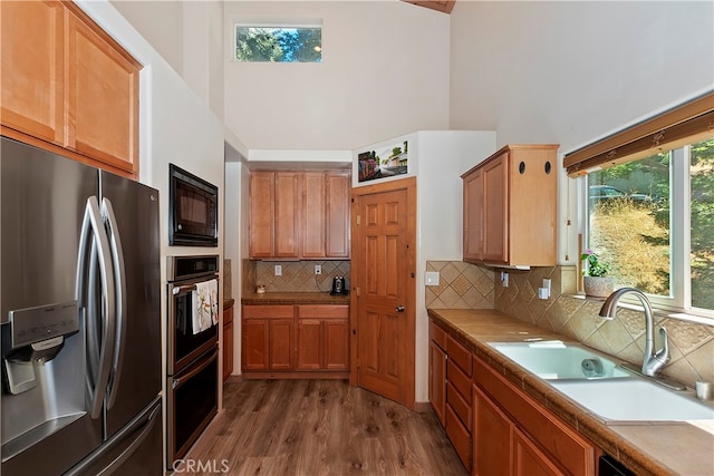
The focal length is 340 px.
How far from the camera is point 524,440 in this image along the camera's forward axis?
1.46 m

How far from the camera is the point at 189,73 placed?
330 centimetres

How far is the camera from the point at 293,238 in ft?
13.7

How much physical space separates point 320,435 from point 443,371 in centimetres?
110

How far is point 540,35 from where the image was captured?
237 centimetres

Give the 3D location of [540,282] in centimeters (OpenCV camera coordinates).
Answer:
(127, 31, 238)

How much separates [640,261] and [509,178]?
2.63ft

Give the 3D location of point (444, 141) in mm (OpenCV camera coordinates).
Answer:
(802, -889, 3133)

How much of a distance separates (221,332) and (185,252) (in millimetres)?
962

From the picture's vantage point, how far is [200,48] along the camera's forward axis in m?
3.26

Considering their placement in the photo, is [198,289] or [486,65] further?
[486,65]

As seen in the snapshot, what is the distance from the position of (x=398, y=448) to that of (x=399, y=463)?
0.17m

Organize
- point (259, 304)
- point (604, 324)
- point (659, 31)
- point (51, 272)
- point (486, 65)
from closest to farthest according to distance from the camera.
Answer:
point (51, 272) → point (659, 31) → point (604, 324) → point (486, 65) → point (259, 304)

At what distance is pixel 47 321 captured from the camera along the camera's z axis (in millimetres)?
1041

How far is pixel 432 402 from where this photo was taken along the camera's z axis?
2992mm

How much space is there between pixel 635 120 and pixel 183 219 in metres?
2.51

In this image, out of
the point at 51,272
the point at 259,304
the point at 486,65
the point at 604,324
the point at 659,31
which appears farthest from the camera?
the point at 259,304

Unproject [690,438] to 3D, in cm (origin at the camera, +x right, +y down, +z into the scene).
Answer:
(96, 58, 99)

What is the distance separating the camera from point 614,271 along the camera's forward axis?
193 cm

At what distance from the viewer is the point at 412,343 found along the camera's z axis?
3.14 meters

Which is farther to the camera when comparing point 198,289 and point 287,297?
point 287,297

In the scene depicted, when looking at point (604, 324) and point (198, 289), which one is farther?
point (198, 289)

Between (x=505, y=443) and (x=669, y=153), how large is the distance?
155cm
